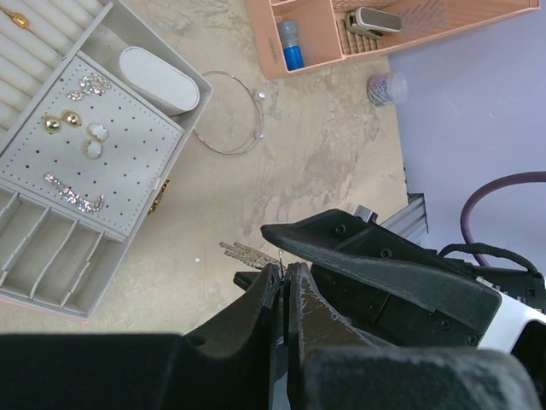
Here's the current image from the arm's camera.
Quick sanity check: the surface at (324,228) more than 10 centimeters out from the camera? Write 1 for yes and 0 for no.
1
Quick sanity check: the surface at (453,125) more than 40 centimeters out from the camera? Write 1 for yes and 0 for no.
1
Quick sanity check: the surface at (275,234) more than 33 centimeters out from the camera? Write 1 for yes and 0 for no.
0
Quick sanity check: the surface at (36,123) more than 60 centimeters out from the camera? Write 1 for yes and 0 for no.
0
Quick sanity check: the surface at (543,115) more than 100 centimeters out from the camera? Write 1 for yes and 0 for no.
0
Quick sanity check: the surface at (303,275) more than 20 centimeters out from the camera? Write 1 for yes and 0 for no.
0
